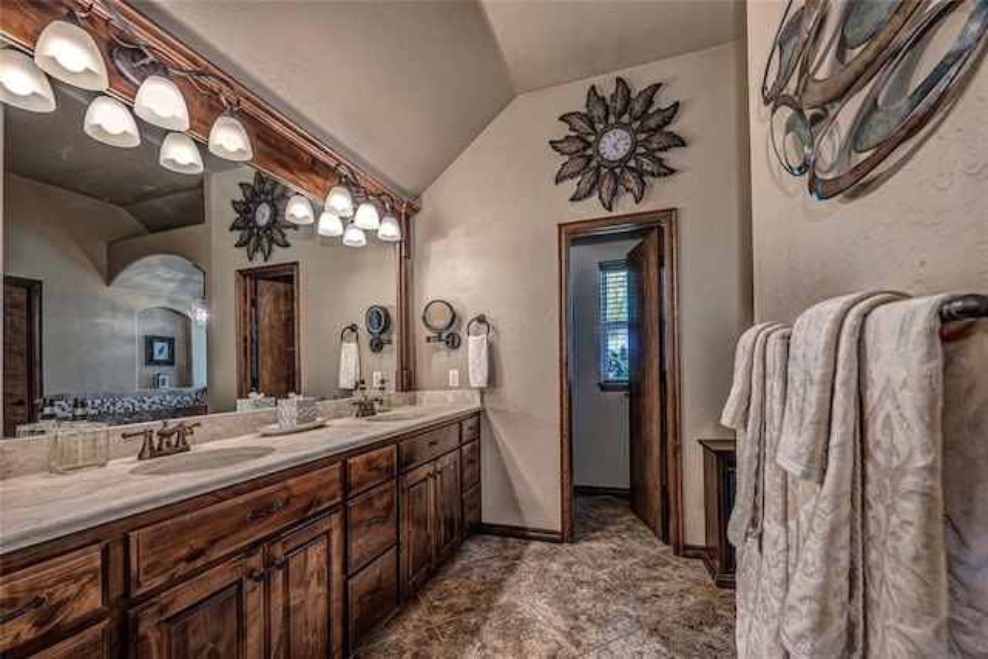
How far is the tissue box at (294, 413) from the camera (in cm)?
202.1
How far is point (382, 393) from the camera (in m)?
2.71
